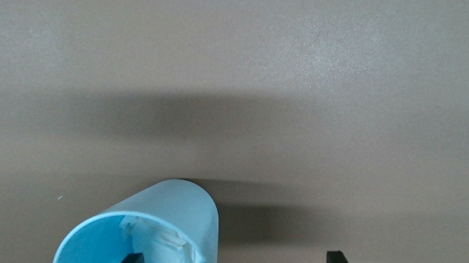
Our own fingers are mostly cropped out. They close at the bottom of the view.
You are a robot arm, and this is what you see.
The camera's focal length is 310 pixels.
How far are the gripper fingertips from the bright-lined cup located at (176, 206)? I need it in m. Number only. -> 0.04
